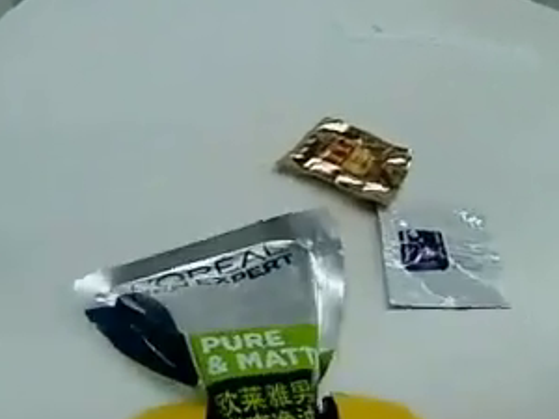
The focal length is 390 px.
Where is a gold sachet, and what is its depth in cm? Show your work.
Location: (349, 159)
Edges: (301, 140), (403, 182)
Size in pixels = sqrt((403 - 301)^2 + (182 - 140)^2) = 110 px
Actual size ≈ 6.3 cm
Depth = focal length * actual size / size in pixels = 390 * 6.3 / 110 = 22.3 cm
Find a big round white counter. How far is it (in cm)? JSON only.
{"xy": [2, 202], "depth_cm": 17.8}
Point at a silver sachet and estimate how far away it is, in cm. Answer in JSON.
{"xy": [438, 261], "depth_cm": 17.3}
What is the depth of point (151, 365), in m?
0.122
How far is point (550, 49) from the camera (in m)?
0.483
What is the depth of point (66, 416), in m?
0.113
